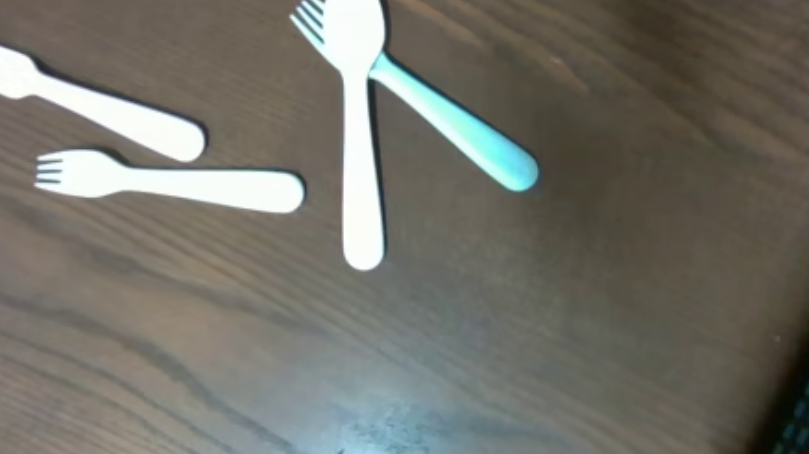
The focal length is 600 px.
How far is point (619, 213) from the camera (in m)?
0.33
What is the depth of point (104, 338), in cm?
34.6
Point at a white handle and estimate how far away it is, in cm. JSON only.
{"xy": [154, 128], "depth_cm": 34.2}
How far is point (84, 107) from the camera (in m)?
0.34
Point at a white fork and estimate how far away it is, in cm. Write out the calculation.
Position in the image: (84, 174)
Edge pixels: (37, 169), (303, 191)
Span in pixels = √((303 − 37)² + (191 − 169)²) = 267 px
Actual span ≈ 16.0 cm
Depth = focal length × actual span ÷ span in pixels = 600 × 16.0 ÷ 267 = 36.0 cm
